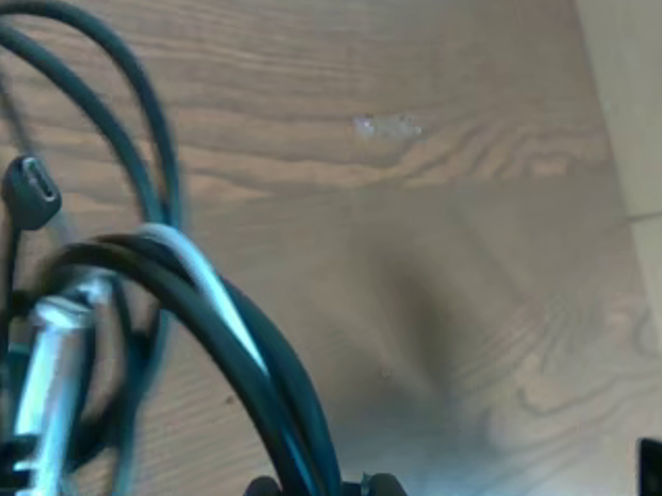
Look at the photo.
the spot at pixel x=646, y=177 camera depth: 86.2 centimetres
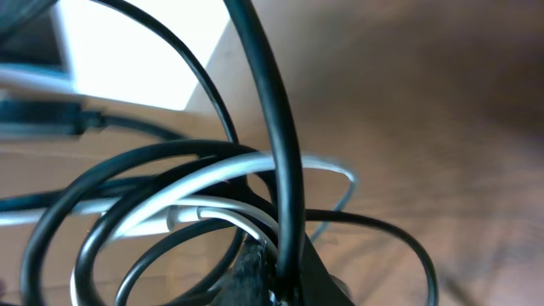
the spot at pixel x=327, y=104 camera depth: 29.3 centimetres
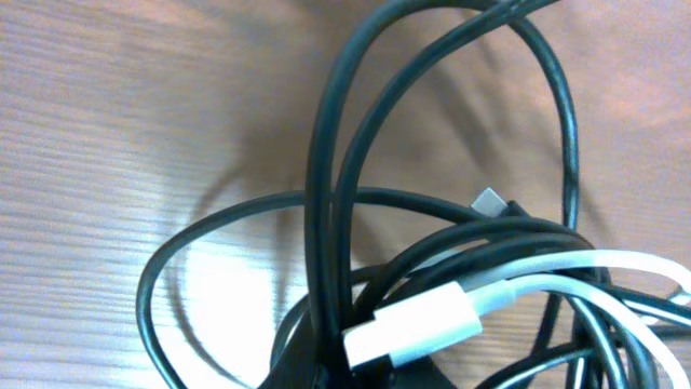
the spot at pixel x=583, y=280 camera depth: 9.0 centimetres
